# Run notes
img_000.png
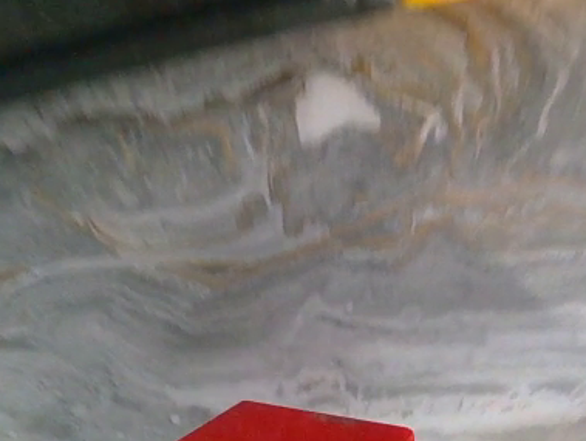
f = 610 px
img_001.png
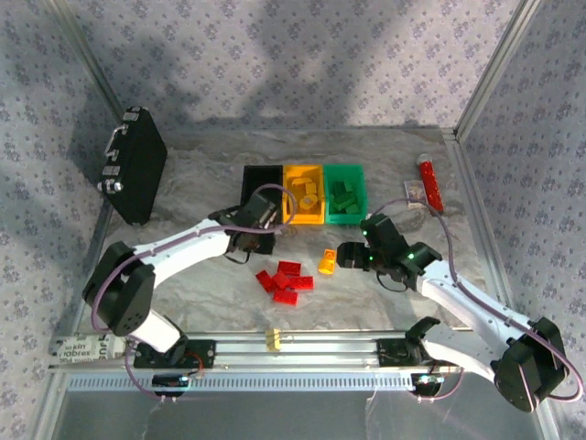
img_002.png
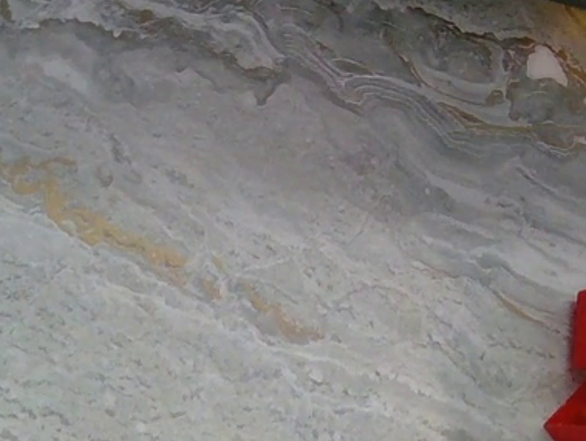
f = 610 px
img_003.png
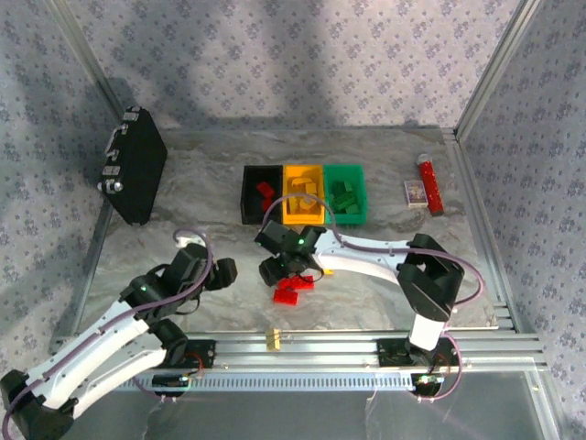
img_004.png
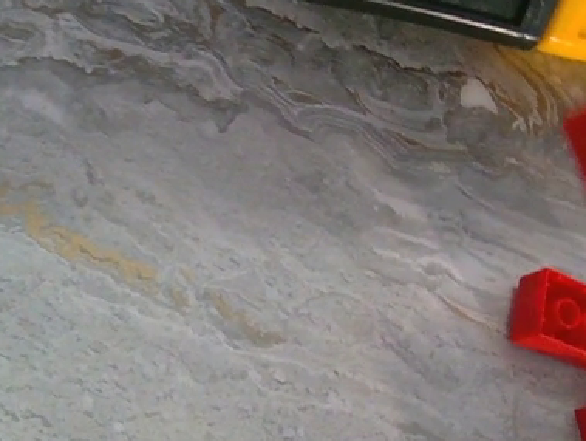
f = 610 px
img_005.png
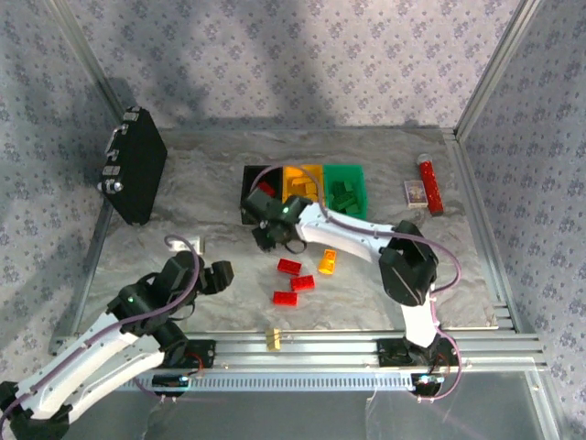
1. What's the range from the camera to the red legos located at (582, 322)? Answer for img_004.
From where the picture was taken, the red legos located at (582, 322) is about 25.8 centimetres away.
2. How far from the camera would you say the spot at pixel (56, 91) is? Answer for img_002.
The camera depth at the spot at pixel (56, 91) is 21.2 centimetres.
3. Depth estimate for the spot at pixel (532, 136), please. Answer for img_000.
The camera is separated from the spot at pixel (532, 136) by 16.3 centimetres.
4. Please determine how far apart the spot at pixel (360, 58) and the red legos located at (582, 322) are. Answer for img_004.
As the crow flies, the spot at pixel (360, 58) to the red legos located at (582, 322) is 15.6 centimetres.
